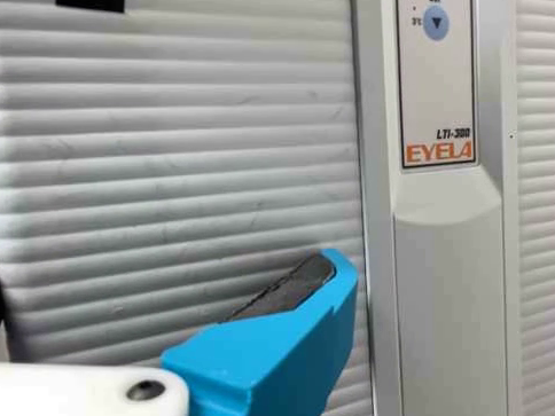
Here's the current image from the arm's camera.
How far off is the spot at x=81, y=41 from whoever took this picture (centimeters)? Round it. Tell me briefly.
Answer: The spot at x=81, y=41 sits 11 cm from the camera.
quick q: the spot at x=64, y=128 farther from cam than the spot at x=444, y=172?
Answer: no
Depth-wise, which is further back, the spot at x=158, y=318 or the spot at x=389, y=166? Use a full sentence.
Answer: From the camera's viewpoint, the farther of the spot at x=158, y=318 and the spot at x=389, y=166 is the spot at x=389, y=166.
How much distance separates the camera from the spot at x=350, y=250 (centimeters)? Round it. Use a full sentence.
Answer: The range from the camera to the spot at x=350, y=250 is 15 cm.
